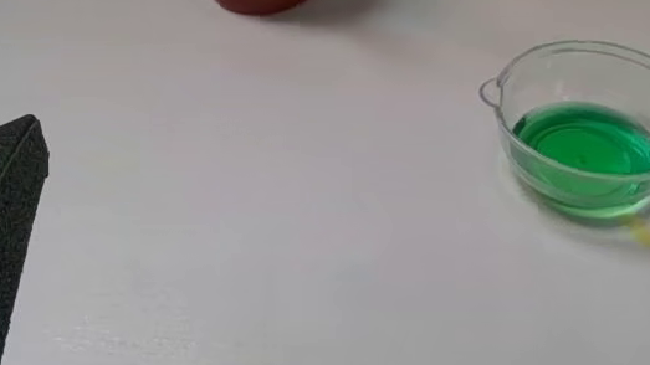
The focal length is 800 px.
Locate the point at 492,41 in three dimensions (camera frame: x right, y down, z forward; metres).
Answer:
(0.093, -0.079, 0.448)

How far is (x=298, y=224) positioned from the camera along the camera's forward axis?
365 mm

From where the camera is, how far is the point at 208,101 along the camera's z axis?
0.42 meters

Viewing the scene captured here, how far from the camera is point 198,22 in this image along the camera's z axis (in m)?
0.47

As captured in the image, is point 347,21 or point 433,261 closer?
point 433,261

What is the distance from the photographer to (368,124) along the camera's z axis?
0.41 meters

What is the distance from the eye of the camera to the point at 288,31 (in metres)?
0.46

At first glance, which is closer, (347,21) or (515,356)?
(515,356)

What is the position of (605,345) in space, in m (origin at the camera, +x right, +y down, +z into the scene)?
(0.110, 0.064, 0.319)

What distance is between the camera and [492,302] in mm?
334

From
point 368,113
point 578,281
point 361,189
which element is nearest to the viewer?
point 578,281

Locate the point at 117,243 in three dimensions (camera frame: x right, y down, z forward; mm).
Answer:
(-94, 28, 359)

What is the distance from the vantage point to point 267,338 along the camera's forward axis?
1.066 feet

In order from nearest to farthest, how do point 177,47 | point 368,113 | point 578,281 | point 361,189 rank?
point 578,281, point 361,189, point 368,113, point 177,47

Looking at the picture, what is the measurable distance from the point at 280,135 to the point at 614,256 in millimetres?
165

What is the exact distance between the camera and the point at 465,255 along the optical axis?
35.1cm

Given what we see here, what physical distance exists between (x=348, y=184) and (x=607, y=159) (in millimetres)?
123

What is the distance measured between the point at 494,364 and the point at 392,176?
105mm

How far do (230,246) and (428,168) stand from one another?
0.10 meters

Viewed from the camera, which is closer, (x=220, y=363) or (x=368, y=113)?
(x=220, y=363)

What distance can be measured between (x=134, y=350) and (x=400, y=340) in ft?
0.35

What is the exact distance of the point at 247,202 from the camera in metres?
0.37

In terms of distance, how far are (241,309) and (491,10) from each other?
0.792 feet
